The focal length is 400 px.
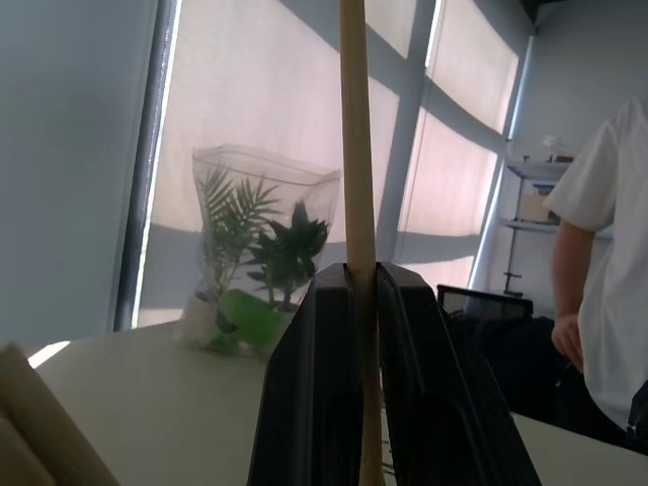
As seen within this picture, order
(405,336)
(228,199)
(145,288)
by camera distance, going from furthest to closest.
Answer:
(145,288) → (228,199) → (405,336)

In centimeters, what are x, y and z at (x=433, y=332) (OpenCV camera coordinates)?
(1.8, 1.5, 6.6)

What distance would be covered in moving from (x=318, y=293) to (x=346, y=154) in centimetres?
4.2

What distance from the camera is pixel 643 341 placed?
0.739 metres

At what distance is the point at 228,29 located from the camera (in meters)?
1.007

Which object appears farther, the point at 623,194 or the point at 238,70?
the point at 238,70

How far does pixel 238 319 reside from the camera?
0.608 meters

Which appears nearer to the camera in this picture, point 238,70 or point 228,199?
point 228,199

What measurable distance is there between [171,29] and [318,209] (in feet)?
2.066

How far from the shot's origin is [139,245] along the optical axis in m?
0.949

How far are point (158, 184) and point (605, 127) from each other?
1011mm

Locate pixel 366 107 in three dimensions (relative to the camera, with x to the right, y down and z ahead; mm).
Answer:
(10, -31, 92)

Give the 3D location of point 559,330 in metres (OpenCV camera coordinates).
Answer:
(0.541, 0.197, 0.904)

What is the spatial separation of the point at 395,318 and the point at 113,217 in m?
0.947

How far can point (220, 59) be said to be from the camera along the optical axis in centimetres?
100.8

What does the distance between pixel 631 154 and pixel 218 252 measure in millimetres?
828

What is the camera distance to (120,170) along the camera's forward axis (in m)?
0.878

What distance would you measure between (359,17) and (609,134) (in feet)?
3.176

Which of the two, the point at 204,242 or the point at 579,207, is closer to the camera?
the point at 204,242

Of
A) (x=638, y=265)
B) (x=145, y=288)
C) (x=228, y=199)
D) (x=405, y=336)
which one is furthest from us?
(x=145, y=288)

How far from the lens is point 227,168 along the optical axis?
1.961 ft

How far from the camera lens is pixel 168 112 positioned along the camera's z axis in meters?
0.936

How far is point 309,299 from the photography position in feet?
0.250
